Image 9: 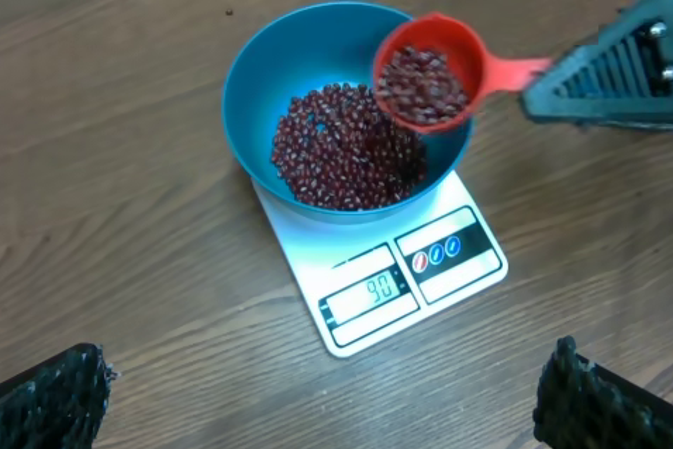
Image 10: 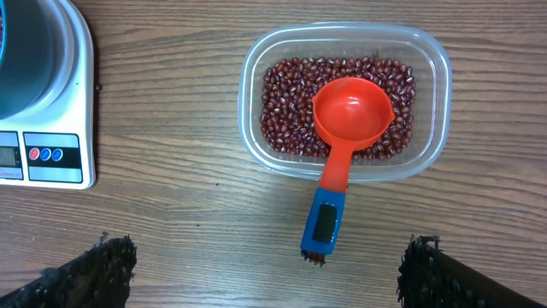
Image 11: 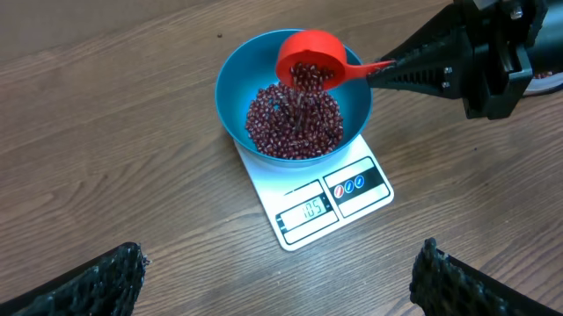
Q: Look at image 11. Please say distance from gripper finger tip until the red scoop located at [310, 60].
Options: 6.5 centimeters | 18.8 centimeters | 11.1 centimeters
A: 18.8 centimeters
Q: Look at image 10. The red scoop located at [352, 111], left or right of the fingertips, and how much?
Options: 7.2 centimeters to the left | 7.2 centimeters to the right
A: 7.2 centimeters to the right
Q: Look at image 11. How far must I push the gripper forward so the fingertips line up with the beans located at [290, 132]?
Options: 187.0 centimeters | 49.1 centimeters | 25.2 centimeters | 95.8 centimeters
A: 25.2 centimeters
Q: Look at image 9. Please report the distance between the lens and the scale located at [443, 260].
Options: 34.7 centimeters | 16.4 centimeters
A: 34.7 centimeters
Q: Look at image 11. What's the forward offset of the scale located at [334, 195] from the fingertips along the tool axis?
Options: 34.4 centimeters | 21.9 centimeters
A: 21.9 centimeters
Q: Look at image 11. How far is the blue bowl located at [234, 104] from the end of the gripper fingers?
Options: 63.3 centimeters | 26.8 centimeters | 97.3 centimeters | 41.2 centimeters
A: 26.8 centimeters
